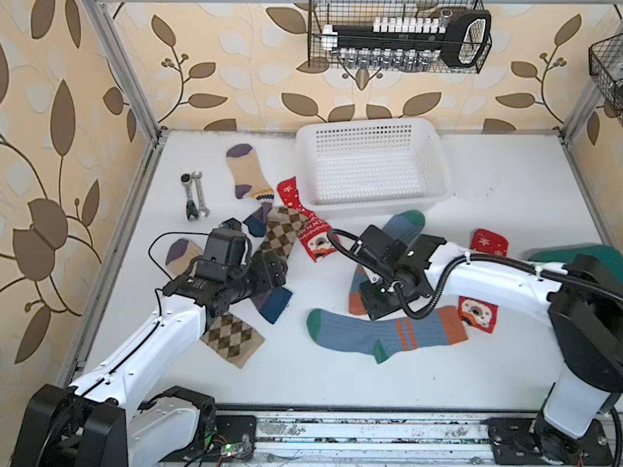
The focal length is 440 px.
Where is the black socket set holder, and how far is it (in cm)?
(462, 37), 85.3 cm
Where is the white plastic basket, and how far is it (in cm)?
(345, 168), 115.2 cm
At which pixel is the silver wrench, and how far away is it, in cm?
(196, 176), 113.0 cm
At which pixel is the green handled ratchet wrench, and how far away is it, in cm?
(192, 212), 104.9 cm
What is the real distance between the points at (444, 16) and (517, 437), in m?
0.759
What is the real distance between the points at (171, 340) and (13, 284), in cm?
41.2
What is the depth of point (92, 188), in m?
0.978
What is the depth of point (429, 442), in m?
0.757
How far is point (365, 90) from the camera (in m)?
1.163
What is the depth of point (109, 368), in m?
0.468
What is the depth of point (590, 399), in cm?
54.7
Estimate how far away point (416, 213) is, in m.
1.029
